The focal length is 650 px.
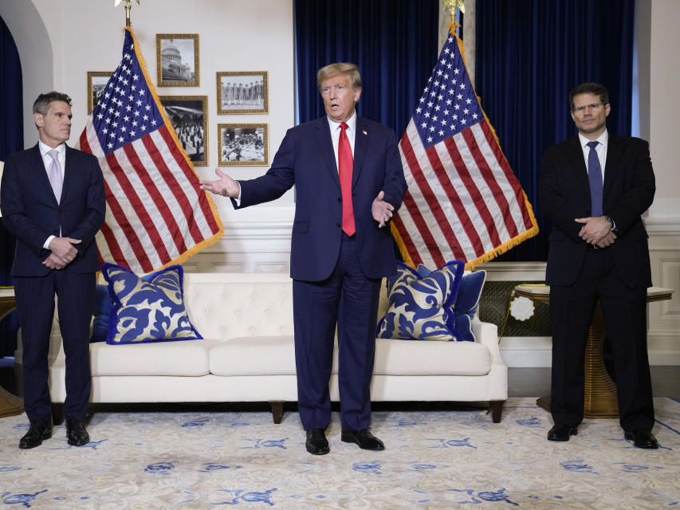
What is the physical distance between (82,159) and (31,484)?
145 centimetres

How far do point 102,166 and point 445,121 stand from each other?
7.20 feet

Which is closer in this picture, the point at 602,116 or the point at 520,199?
the point at 602,116

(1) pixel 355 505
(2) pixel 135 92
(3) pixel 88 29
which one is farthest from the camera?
(3) pixel 88 29

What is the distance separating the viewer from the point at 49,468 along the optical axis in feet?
8.23

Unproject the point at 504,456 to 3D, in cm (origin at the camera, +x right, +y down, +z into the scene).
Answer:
(68, 83, 272)

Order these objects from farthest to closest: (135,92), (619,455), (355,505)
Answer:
(135,92) → (619,455) → (355,505)

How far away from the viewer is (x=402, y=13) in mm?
5102

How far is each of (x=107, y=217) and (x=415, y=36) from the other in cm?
273

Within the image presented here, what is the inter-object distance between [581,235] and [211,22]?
3.37 m

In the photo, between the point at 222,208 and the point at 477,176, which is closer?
the point at 477,176

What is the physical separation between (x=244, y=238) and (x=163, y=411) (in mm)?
1740

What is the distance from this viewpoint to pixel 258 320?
3.76 metres

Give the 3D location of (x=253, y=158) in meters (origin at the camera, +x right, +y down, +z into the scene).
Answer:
(-0.67, -0.74, 4.98)

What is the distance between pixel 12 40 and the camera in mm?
5156

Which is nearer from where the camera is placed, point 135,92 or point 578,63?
point 135,92

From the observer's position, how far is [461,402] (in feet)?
12.4

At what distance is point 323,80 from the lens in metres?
2.76

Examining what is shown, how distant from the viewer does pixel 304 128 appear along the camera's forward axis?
9.45ft

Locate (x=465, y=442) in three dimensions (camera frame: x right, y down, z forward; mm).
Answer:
(559, 839, 2928)

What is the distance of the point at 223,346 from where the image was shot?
3294 mm

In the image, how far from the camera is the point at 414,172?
421cm

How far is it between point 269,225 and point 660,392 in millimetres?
2850
